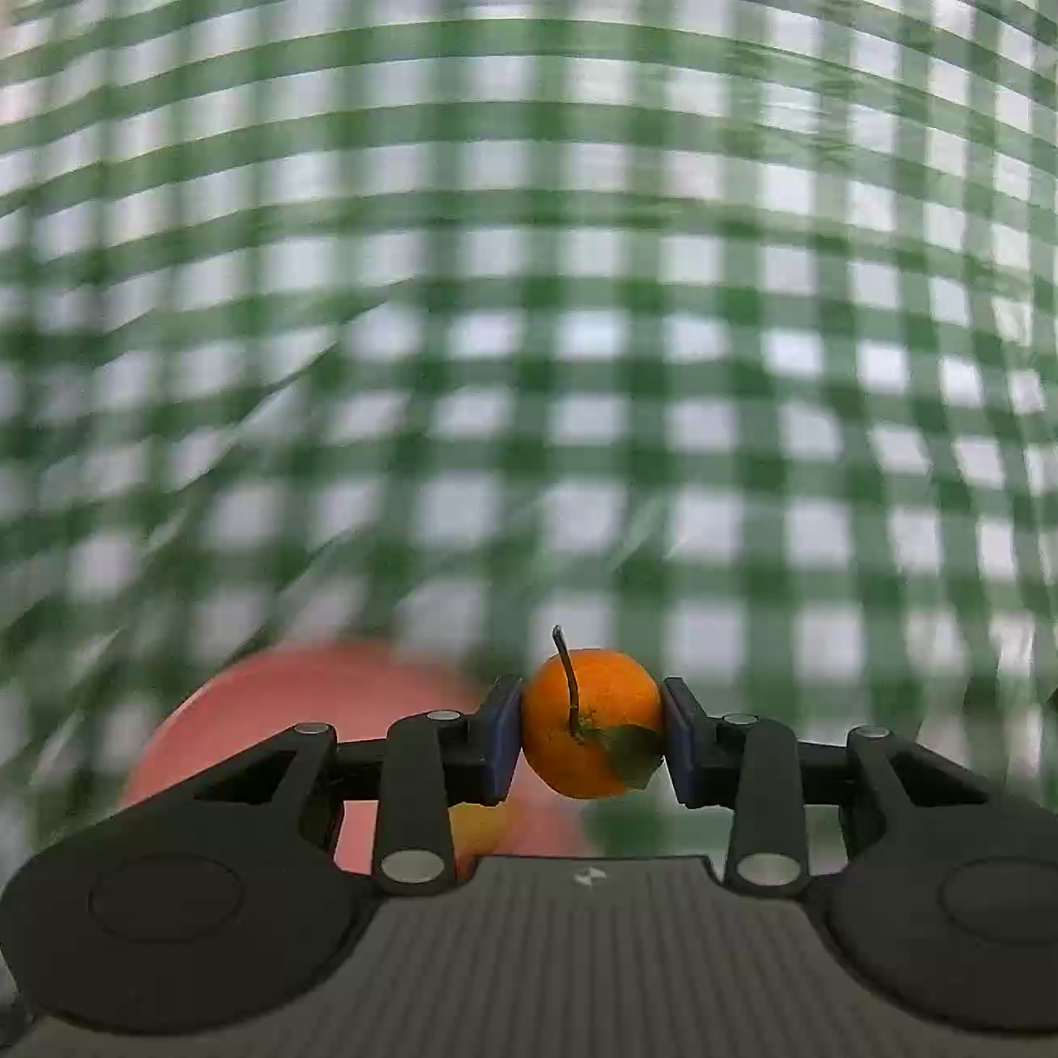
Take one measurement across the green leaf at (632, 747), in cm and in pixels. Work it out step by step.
Real size ≈ 1.2 cm
Endpoints: (610, 763), (655, 732)
Size in pixels = √((655 − 610)² + (763 − 732)²) = 55 px
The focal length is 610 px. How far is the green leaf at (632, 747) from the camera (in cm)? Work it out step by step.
Distance = focal length × real size ÷ size in pixels = 610 × 1.2 ÷ 55 = 13.3 cm
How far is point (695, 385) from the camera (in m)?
0.32
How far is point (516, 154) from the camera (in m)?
0.31
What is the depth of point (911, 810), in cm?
6.5
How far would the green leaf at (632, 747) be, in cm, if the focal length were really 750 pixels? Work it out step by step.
Distance = focal length × real size ÷ size in pixels = 750 × 1.2 ÷ 55 = 16.4 cm
